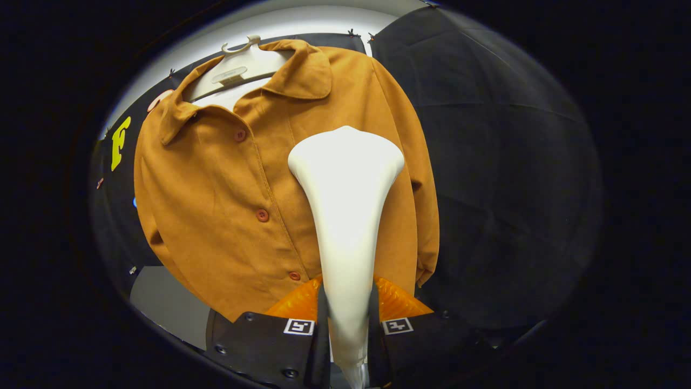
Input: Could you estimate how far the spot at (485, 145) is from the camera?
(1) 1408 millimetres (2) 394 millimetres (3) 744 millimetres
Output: 2
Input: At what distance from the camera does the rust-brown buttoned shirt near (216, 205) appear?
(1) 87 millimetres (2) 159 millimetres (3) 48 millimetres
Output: 2
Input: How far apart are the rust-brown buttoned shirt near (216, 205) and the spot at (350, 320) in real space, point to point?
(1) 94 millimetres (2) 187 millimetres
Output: 2
